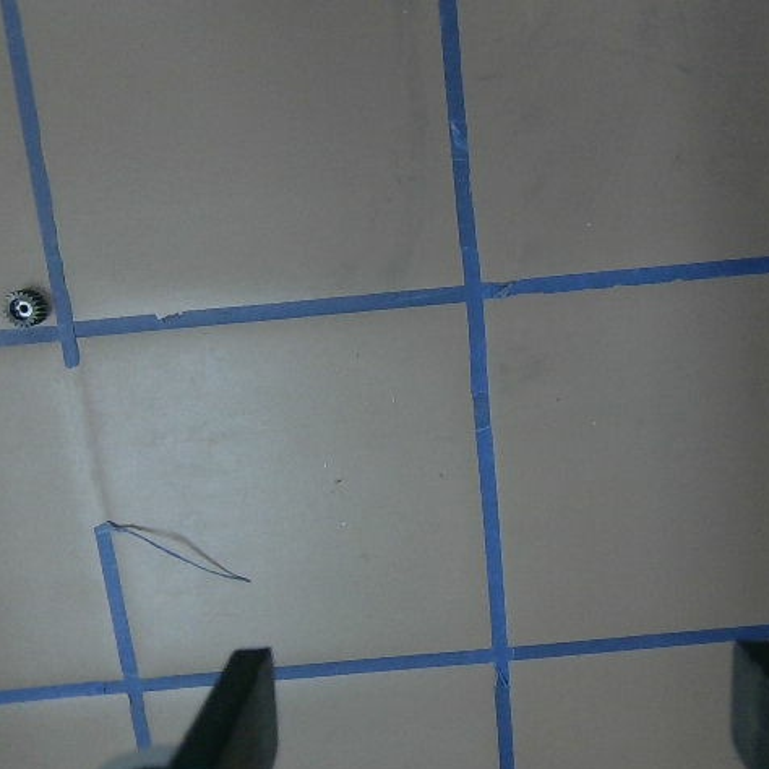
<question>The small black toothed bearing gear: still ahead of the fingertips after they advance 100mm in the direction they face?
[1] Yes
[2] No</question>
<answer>1</answer>
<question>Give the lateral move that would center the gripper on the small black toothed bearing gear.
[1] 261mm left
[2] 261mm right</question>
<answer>1</answer>
